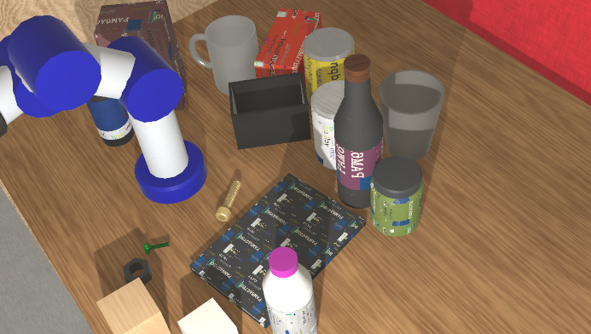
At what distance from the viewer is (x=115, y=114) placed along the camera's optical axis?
101.2cm

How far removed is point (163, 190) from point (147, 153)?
5.7cm

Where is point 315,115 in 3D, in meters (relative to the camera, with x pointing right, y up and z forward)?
(0.026, 0.068, 0.925)

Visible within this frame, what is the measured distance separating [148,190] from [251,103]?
21.1 cm

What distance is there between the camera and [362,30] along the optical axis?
1.185 meters

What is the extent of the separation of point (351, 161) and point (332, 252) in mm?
119

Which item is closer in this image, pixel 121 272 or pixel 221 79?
pixel 121 272

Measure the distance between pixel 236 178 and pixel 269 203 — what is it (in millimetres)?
75

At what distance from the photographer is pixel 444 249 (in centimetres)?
88.9

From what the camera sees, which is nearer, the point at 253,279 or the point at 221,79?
the point at 253,279

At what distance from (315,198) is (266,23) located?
40.8 cm

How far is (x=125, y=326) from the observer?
31.03 inches

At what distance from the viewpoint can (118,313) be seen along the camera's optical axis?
2.624ft

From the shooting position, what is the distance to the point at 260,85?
103.0cm

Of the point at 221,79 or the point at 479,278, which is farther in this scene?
the point at 221,79

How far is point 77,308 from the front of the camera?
1.908 m

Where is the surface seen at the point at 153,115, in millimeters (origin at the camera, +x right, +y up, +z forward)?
(-174, 63, 851)

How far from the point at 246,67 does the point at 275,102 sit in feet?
0.235

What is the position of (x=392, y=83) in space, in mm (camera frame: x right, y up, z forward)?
(133, 113, 961)

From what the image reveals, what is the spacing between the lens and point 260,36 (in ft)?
3.931

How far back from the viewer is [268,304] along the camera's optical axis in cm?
75.7
